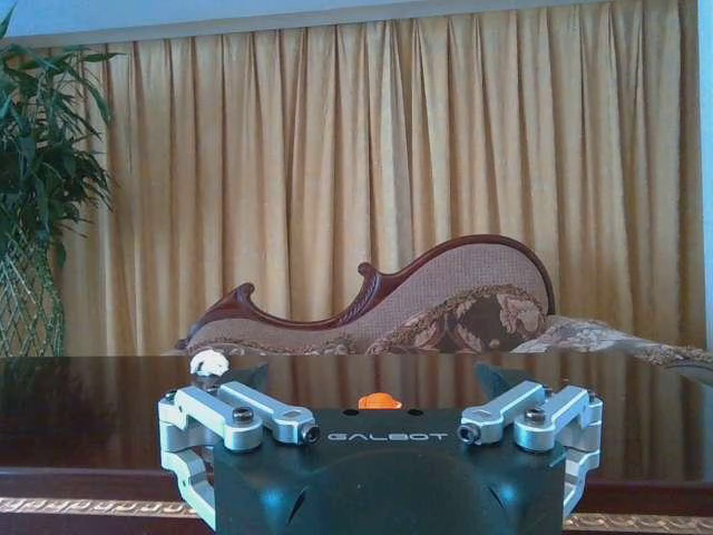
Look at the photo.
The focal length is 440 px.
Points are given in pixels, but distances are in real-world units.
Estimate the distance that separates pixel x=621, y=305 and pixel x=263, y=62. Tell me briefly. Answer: Looks like 2.43 meters.
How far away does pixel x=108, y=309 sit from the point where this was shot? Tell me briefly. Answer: Somewhere near 2.61 meters.
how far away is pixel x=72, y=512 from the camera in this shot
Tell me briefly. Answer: 0.38 meters from the camera.
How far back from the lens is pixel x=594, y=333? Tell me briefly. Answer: Roughly 1.40 meters.
